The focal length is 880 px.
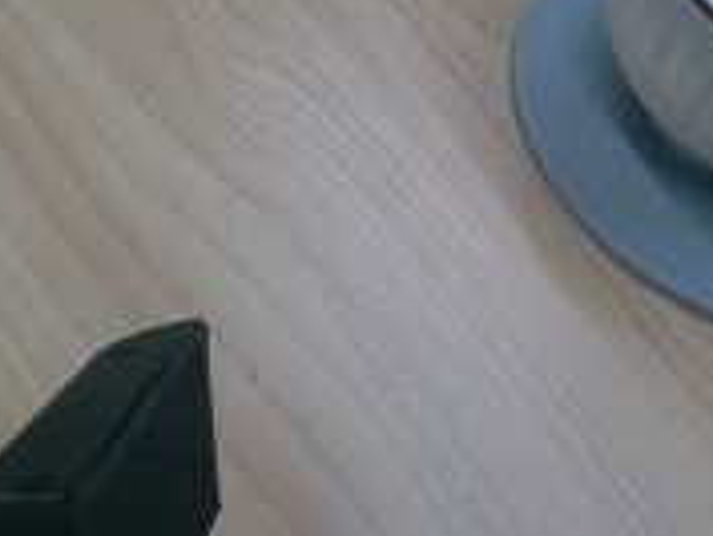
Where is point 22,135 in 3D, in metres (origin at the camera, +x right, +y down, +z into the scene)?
(-0.083, -0.033, 0.230)

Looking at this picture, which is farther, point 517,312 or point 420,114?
point 420,114

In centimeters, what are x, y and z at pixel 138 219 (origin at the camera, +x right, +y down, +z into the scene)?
(-5.3, -1.2, 22.3)

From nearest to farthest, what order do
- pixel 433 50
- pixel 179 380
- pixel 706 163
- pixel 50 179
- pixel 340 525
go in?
pixel 179 380, pixel 340 525, pixel 50 179, pixel 706 163, pixel 433 50

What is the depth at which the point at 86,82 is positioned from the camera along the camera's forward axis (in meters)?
0.24

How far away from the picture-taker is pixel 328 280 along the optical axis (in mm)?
222

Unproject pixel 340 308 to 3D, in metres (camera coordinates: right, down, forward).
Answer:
(-0.003, 0.010, 0.219)

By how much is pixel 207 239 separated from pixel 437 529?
0.09 meters

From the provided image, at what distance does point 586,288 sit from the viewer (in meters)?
0.23

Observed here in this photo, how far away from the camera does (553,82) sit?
10.43 inches

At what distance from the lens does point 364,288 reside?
22.3 cm

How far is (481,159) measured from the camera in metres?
0.25

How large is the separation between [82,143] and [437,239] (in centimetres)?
9.4

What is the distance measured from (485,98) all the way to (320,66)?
0.163ft

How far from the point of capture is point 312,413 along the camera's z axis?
20.4 centimetres

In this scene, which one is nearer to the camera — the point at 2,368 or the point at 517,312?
the point at 2,368

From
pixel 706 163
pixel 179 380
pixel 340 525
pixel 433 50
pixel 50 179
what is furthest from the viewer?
pixel 433 50

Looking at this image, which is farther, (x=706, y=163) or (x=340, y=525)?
(x=706, y=163)

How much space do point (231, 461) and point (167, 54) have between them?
0.390 feet

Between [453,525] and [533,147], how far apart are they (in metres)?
0.11

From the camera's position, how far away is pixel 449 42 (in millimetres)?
273

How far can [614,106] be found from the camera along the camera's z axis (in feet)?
0.86

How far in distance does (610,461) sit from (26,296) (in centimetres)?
14.3
